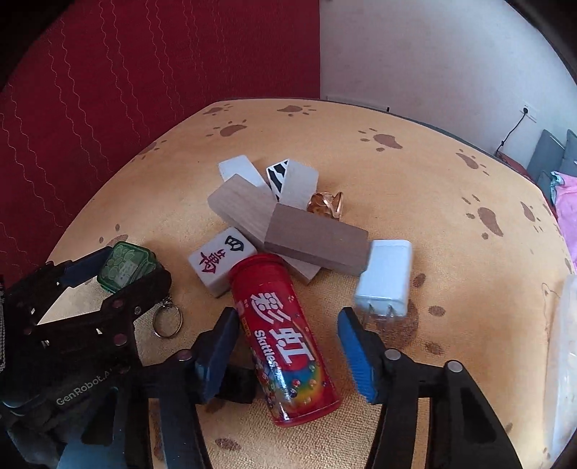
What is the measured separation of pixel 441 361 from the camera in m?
0.104

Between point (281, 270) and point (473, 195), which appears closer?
point (281, 270)

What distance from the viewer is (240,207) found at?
5.64 inches

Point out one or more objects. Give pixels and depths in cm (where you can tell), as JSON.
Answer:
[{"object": "light wooden block", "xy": [245, 209], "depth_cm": 14.3}, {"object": "white plug", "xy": [386, 278], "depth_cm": 11.7}, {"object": "dark wooden block", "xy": [317, 238], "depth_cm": 12.6}, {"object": "zebra-striped block", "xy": [280, 177], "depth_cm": 16.3}, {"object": "mahjong tile", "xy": [220, 260], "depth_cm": 13.1}, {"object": "white bar", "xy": [238, 170]}]

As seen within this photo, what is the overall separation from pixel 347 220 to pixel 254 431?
159mm

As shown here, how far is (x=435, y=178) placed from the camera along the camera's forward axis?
0.669ft

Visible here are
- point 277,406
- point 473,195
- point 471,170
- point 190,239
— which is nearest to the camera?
point 277,406

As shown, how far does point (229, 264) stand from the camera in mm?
130

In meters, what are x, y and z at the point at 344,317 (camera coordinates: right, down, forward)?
(0.028, 0.032, 0.107)

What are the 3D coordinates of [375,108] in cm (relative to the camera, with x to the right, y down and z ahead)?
(54.3, -92.5, 111.0)

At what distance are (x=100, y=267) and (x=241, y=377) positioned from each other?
134mm

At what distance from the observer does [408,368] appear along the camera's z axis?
66 mm

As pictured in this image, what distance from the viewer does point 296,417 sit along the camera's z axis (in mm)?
76

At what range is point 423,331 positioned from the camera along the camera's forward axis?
11.7 centimetres

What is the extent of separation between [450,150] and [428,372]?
1.106 ft

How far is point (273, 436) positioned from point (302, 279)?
0.096 metres

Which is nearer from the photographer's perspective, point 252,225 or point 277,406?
point 277,406

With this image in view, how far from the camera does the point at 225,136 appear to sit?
10.67 inches
